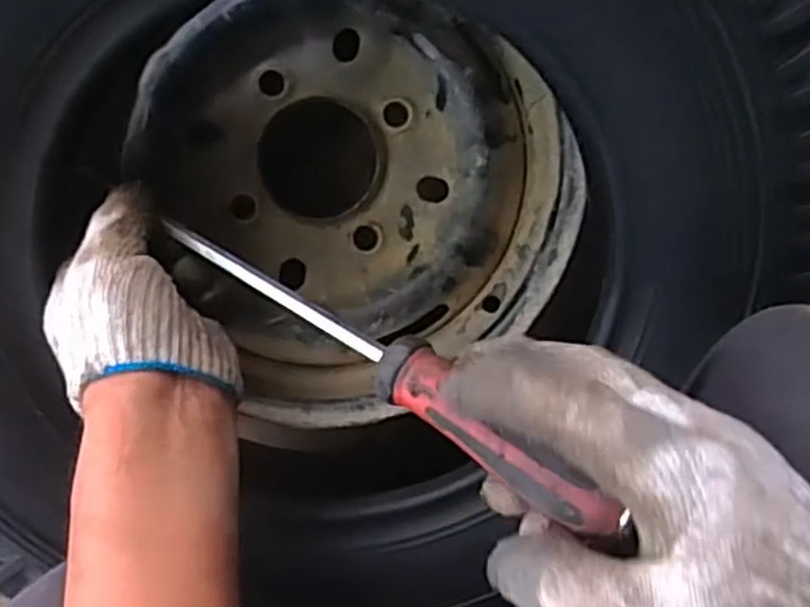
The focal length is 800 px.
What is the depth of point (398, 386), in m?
0.325
